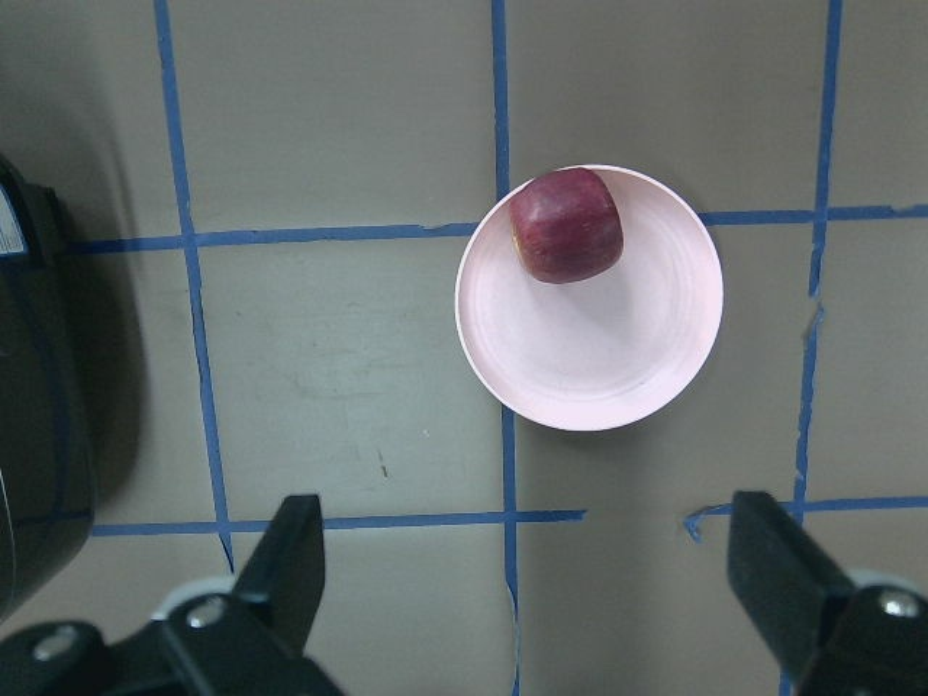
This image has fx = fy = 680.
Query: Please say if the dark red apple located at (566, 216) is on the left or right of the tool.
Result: right
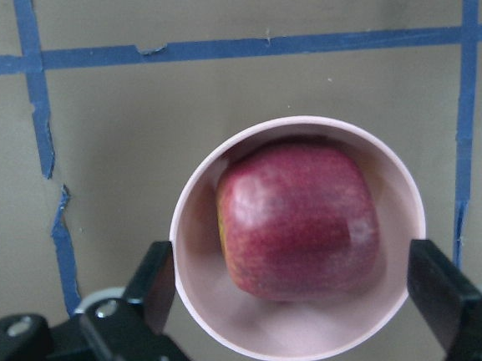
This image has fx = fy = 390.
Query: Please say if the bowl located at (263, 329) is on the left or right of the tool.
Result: left
